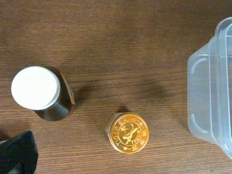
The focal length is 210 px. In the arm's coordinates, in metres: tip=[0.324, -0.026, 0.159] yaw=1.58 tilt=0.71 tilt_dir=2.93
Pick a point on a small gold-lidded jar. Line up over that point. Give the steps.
Small gold-lidded jar: pixel (127, 132)
Where the gripper would land: (116, 129)
Gap right in the picture: about 0.010 m
Gap up in the picture: about -0.002 m
Picture right, in the arm's axes = (cos(yaw), sin(yaw)) = (cos(1.58), sin(1.58)) = (-0.009, 1.000)
Picture up, in the arm's axes = (-sin(yaw), cos(yaw)) = (-1.000, -0.009)
Move = gap right * picture right + gap up * picture up = 0.010 * (-0.009, 1.000) + (-0.002) * (-1.000, -0.009) = (0.002, 0.010) m
New position = tip + move = (0.324, -0.026) + (0.002, 0.010) = (0.326, -0.016) m
Length of the move = sqrt(0.002^2 + 0.010^2) = 0.010 m
Lined up already (within 0.02 m)? 0.010 < 0.02, so yes
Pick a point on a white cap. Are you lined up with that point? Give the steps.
White cap: pixel (37, 90)
Where the gripper would land: (116, 129)
Gap right in the picture: about -0.061 m
Gap up in the picture: about 0.029 m
Picture right, in the arm's axes = (cos(yaw), sin(yaw)) = (cos(1.58), sin(1.58)) = (-0.009, 1.000)
Picture up, in the arm's axes = (-sin(yaw), cos(yaw)) = (-1.000, -0.009)
Move = gap right * picture right + gap up * picture up = -0.061 * (-0.009, 1.000) + 0.029 * (-1.000, -0.009) = (-0.028, -0.061) m
New position = tip + move = (0.324, -0.026) + (-0.028, -0.061) = (0.296, -0.087) m
Length of the move = sqrt((-0.028)^2 + (-0.061)^2) = 0.067 m
Lined up (within 0.02 m)? 0.067 >= 0.02, so no
